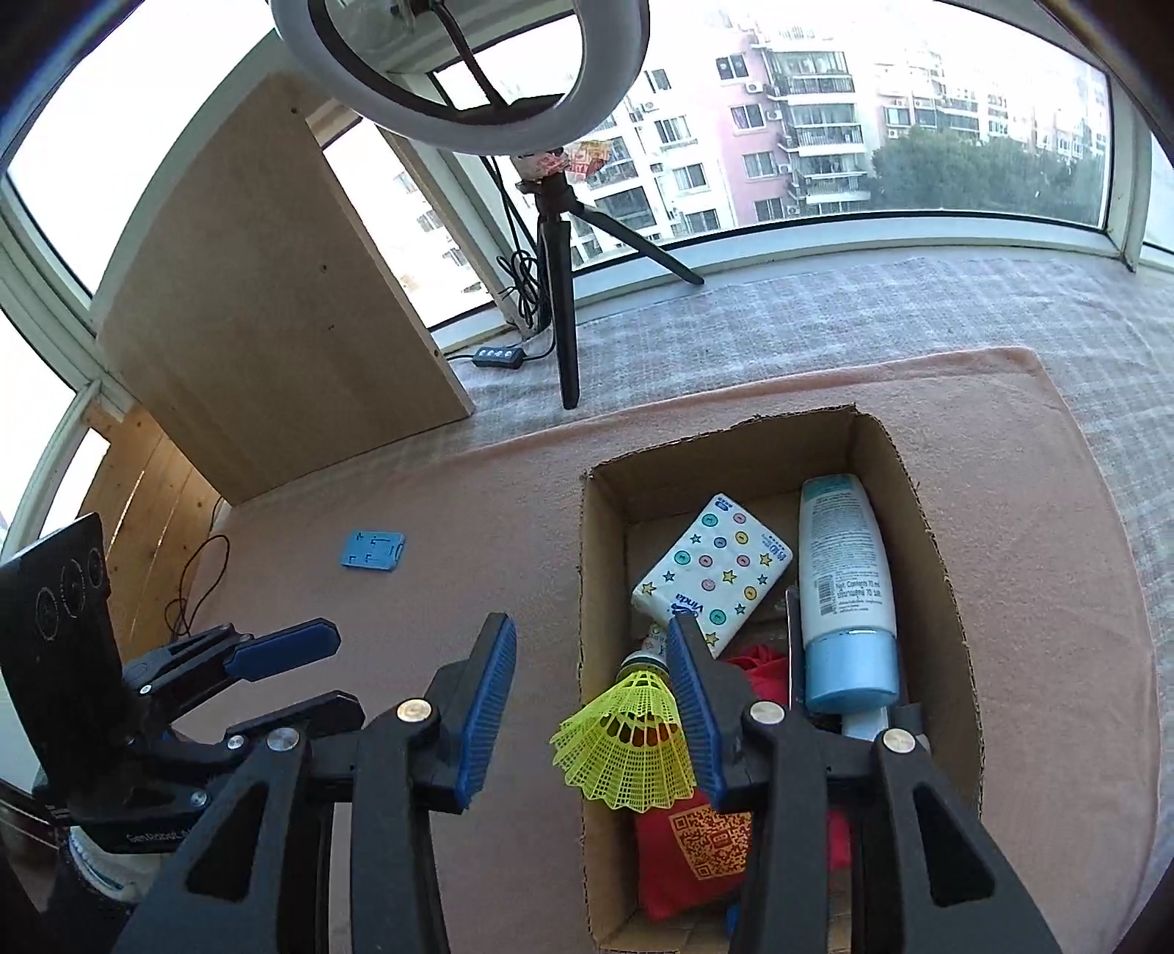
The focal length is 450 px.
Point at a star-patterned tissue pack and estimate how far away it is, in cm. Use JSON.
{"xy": [716, 569], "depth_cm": 21.7}
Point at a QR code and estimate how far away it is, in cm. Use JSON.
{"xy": [690, 859], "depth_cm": 14.3}
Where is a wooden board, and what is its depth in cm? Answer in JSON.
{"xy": [279, 294], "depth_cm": 32.8}
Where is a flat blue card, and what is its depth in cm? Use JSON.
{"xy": [371, 549], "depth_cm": 38.6}
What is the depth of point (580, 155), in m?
0.270
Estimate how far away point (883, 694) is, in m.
0.144
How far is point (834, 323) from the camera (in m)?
0.324
